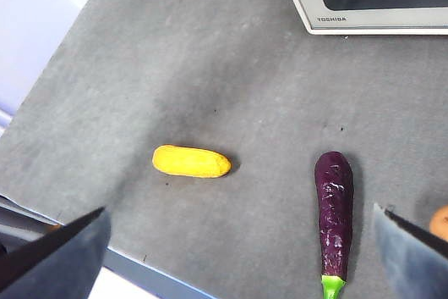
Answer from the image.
Q: Please say whether the eggplant at (333, 168) is narrow enough for gripper fingers that open to 8 cm. Return a boolean.
A: True
Q: In the wrist camera image, does the yellow corn cob at (173, 160) need to be moved right or left to be at the eggplant at (333, 168)?
A: right
Q: Is the yellow corn cob at (173, 160) too wide to grasp if the fingers open to 8.5 cm? Return a boolean.
A: False
